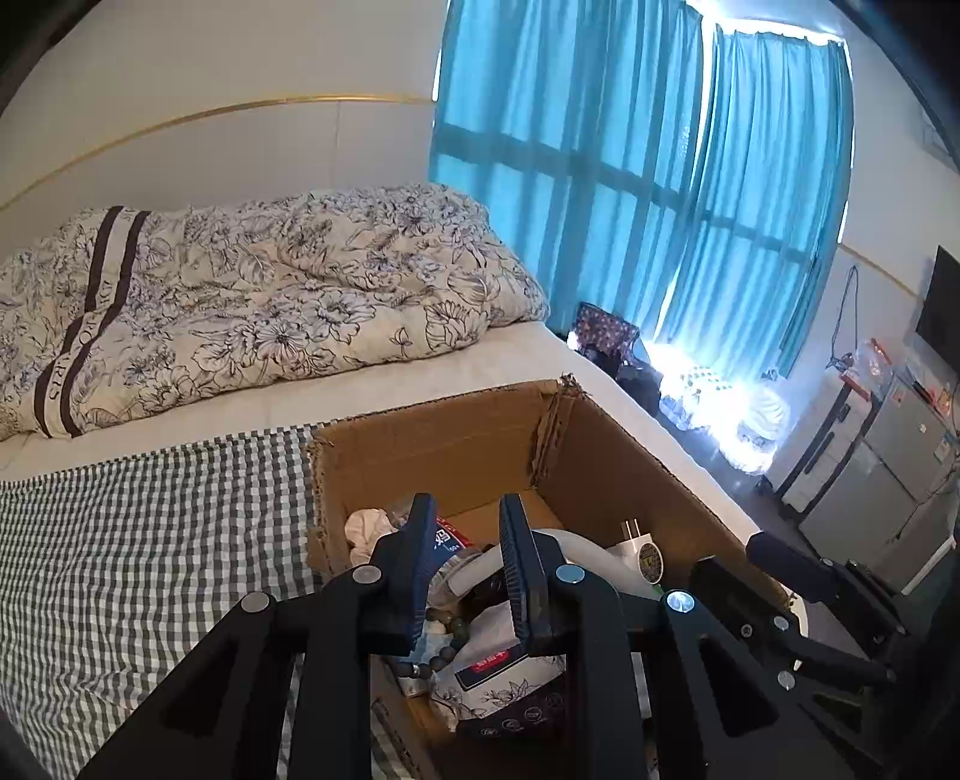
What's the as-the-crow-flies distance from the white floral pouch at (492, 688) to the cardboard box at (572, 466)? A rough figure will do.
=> 22 cm
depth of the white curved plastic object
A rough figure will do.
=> 24 cm
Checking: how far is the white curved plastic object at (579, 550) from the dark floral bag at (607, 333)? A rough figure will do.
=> 187 cm
